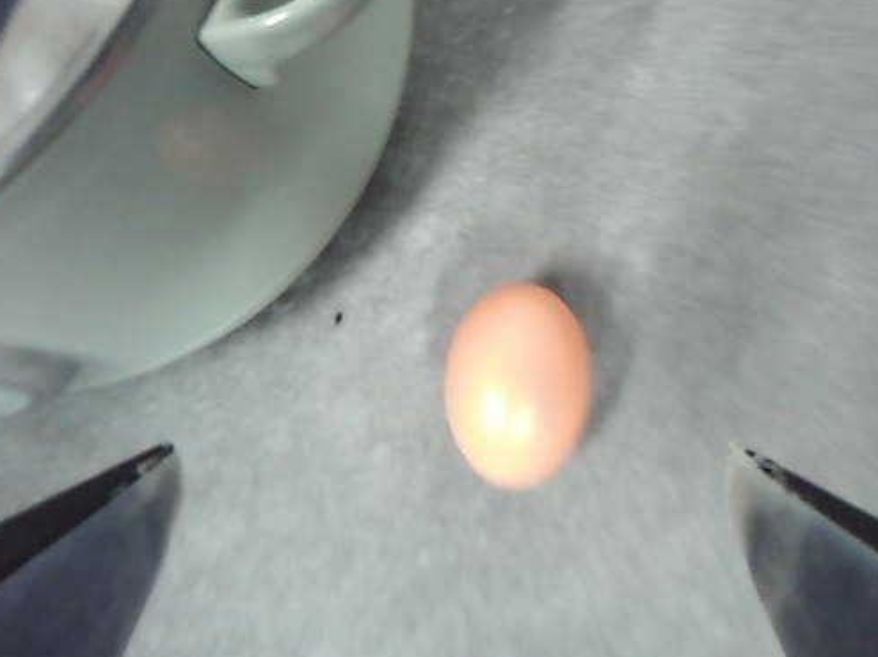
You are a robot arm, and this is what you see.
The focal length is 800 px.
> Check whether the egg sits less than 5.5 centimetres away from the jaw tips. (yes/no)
no
